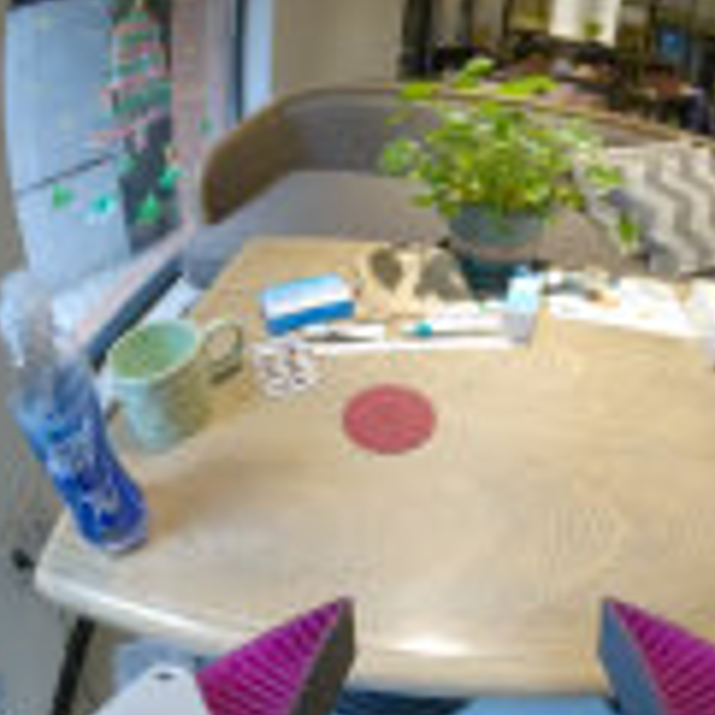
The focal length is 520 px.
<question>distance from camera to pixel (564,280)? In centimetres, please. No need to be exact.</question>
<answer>Roughly 72 centimetres.</answer>
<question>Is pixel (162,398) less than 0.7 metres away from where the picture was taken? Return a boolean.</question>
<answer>true</answer>
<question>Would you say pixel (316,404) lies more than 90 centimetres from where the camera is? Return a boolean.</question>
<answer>false</answer>
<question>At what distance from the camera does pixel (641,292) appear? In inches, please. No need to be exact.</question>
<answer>Looks like 28 inches.</answer>
